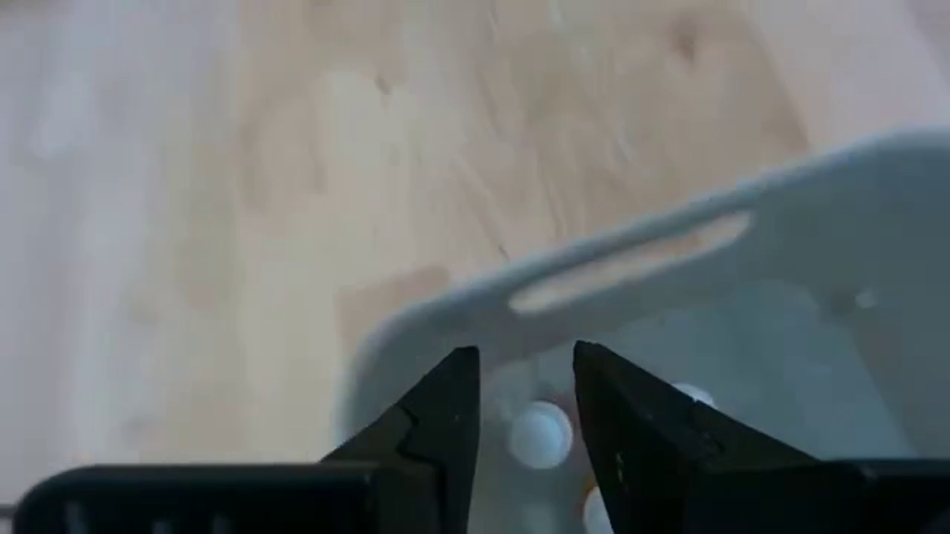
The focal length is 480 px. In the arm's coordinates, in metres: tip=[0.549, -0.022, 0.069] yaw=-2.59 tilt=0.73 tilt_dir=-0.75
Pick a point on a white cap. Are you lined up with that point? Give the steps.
White cap: pixel (538, 435)
Where the gripper would land if lowered straight down: (550, 385)
Offset right in the image ≈ -0.006 m
Offset up in the image ≈ -0.017 m
Image right, in the arm's axes = (cos(yaw), sin(yaw)) = (cos(-2.59), sin(-2.59)) = (-0.852, -0.524)
Image up, in the arm's axes = (-sin(yaw), cos(yaw)) = (0.524, -0.852)
Move = offset right · image right + offset up · image up = -0.006 · (-0.852, -0.524) + (-0.017) · (0.524, -0.852) = (-0.004, 0.018) m
Target = tip + move = (0.549, -0.022) + (-0.004, 0.018) = (0.545, -0.004) m
Distance to move = √((-0.004)² + 0.018²) = 0.018 m
Lined up (within 0.02 m)? 0.018 < 0.02, so yes
